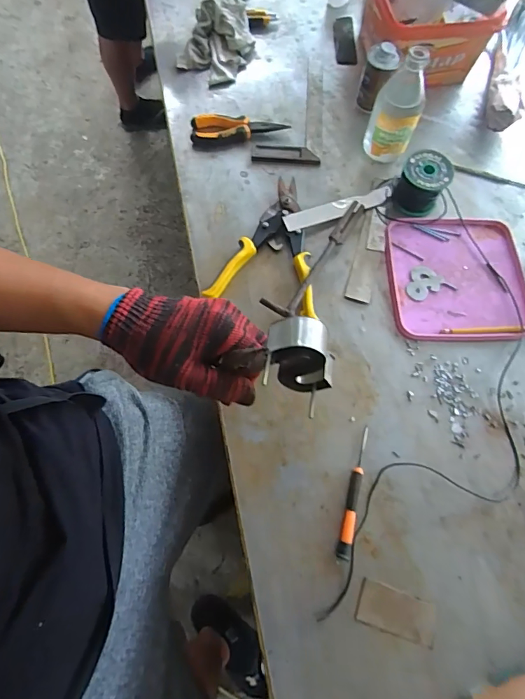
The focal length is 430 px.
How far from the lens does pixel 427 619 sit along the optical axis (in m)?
0.481

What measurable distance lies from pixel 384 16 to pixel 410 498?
0.694m

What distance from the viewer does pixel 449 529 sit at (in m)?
0.509

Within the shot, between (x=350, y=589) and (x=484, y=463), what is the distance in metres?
0.212

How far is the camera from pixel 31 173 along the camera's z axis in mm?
1557

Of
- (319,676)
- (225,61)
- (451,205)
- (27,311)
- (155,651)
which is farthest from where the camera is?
(225,61)

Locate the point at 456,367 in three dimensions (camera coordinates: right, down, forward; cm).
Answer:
(25.2, 1.9, 56.3)

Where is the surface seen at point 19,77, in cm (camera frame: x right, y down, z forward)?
(-102.9, -115.8, 167.4)

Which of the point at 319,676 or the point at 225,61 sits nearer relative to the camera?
the point at 319,676

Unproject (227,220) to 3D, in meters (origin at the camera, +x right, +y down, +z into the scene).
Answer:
(-0.054, -0.199, 0.627)

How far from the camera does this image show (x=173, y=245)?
4.742ft

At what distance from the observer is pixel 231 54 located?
0.712 m

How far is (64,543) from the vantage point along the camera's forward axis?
42.6cm

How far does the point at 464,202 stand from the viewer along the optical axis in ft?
2.072

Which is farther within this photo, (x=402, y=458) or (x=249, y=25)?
(x=249, y=25)

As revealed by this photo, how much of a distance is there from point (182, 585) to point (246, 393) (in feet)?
3.388

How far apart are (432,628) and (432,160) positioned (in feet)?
1.877

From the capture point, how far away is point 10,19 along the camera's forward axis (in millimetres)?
1750

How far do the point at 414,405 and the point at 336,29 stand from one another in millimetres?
714

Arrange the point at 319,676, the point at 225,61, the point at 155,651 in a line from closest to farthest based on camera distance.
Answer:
the point at 319,676
the point at 155,651
the point at 225,61

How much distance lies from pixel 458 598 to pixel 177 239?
126.4 cm

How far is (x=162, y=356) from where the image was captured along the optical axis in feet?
1.110

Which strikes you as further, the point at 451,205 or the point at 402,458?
the point at 451,205
